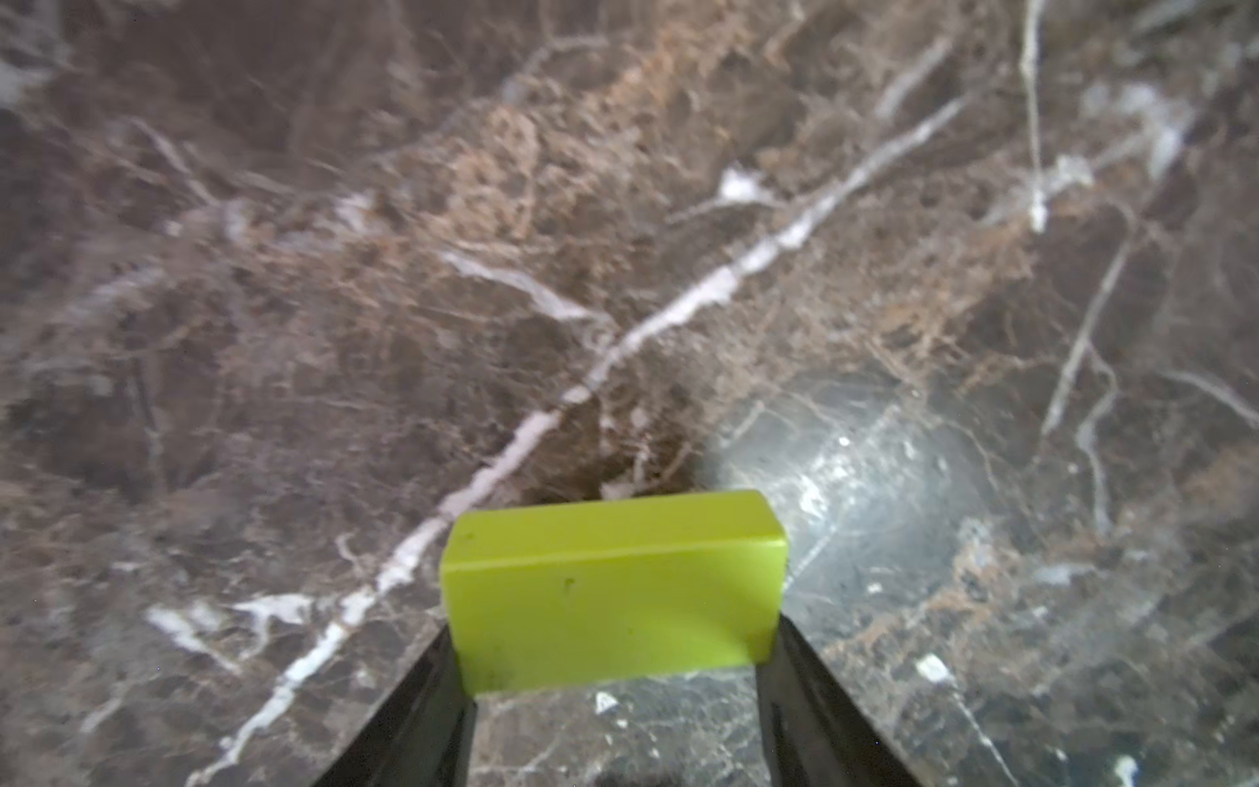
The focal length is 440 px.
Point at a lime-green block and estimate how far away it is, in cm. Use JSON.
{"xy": [627, 588], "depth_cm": 8.0}
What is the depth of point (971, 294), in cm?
10.1
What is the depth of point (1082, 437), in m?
0.111
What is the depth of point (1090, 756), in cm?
14.0
